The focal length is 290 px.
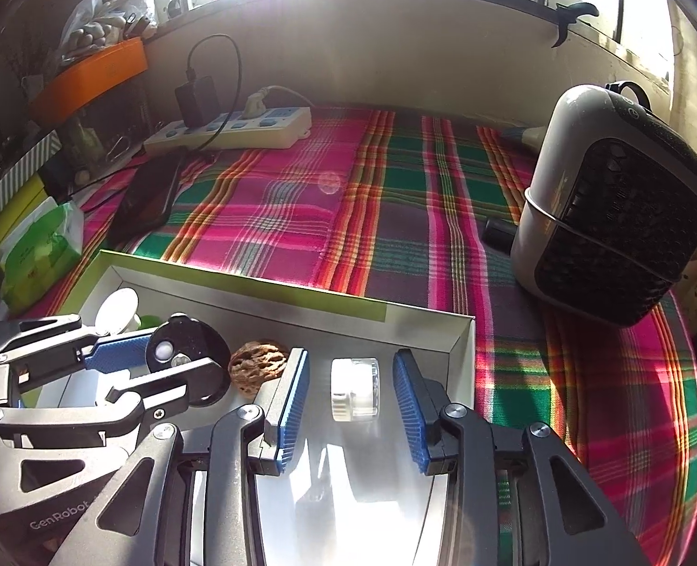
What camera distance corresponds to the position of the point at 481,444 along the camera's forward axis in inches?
2.47

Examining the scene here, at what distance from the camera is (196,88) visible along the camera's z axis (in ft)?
0.871

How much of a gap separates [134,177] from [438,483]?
1.368ft

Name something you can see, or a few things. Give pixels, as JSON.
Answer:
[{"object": "small clear jar", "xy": [355, 389]}]

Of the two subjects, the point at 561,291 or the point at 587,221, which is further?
the point at 561,291

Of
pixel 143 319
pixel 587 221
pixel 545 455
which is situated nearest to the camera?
pixel 545 455

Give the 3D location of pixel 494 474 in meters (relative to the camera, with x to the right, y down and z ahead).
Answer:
(0.036, 0.047, 0.052)

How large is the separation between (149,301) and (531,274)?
24.4 cm

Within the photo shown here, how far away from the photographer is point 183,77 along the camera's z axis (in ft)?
1.136

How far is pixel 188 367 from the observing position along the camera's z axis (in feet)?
0.345

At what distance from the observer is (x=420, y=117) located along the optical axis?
33.7cm

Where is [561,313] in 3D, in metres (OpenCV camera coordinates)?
(0.139, 0.020, 0.149)

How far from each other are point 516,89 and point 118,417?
502mm

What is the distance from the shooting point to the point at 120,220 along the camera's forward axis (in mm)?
216

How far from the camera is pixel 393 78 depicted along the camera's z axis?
0.331m

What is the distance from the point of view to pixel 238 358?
11.7 cm

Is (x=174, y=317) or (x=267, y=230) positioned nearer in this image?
(x=174, y=317)

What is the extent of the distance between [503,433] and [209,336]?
13.2 centimetres
